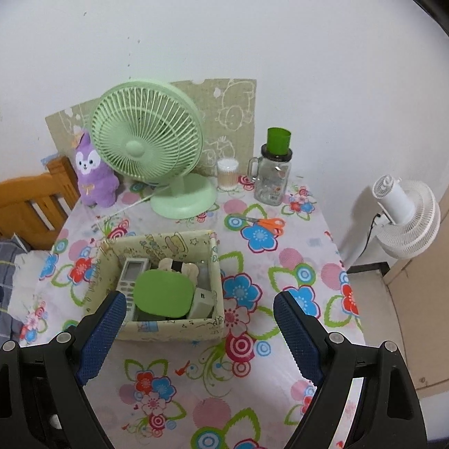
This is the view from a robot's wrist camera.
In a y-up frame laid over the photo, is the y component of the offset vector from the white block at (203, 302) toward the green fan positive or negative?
positive

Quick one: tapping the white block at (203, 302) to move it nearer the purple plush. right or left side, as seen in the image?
right

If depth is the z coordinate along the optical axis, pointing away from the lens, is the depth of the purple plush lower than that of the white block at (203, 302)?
no

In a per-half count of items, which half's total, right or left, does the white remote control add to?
left

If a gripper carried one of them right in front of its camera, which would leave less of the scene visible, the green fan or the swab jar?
the green fan

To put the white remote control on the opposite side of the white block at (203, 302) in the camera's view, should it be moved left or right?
right

